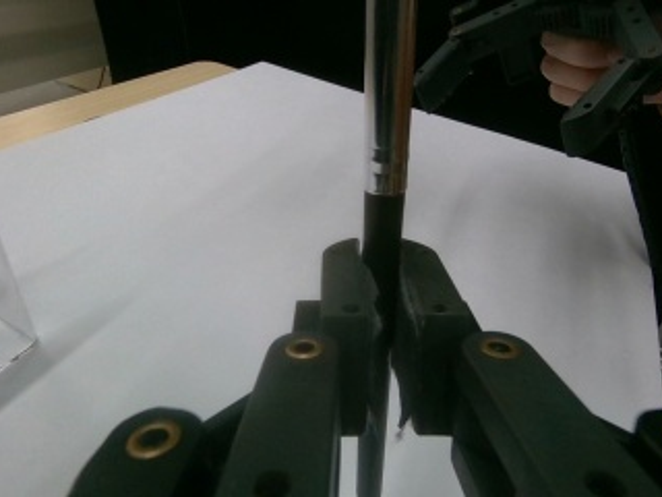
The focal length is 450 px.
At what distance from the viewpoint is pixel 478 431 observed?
0.067 m

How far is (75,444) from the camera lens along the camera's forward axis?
0.623 ft

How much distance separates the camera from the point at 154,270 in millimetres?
279

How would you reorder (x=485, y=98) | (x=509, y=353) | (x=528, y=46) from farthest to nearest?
(x=485, y=98) > (x=528, y=46) > (x=509, y=353)

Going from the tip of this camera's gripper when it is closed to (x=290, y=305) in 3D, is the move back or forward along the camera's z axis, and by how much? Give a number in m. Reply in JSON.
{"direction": "forward", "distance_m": 0.158}

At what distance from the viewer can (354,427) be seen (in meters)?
0.080

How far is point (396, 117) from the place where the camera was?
0.257 ft

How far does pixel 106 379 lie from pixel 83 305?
0.179ft

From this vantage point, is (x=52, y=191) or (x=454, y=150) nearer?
(x=52, y=191)

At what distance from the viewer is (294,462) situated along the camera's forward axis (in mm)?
49

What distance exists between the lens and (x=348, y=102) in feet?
1.783

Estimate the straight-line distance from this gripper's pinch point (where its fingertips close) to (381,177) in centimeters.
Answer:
3.7

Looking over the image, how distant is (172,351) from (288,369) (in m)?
0.188

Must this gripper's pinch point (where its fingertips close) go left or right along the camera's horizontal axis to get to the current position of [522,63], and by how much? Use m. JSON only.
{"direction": "right", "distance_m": 0.102}

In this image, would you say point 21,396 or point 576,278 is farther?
point 576,278

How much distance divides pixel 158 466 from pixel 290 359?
0.075 ft

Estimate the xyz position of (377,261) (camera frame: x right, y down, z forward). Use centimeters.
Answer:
(0.9, 0.3, 8.9)

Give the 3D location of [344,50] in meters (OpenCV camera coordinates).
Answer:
(0.033, -0.480, 1.085)

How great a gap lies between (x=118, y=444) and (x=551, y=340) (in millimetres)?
277

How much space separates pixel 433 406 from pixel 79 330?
218mm

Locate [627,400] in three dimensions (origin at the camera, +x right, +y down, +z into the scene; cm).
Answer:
(16.6, 8.5, 24.7)

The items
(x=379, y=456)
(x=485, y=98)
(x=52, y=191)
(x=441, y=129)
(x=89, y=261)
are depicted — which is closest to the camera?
(x=379, y=456)

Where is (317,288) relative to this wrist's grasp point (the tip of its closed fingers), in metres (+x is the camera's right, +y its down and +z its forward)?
(-0.019, 0.018, 0.173)

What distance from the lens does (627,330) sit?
292 millimetres

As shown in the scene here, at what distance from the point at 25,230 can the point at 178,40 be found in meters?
1.247

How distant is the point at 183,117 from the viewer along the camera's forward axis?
0.454m

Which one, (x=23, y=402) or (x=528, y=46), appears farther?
(x=528, y=46)
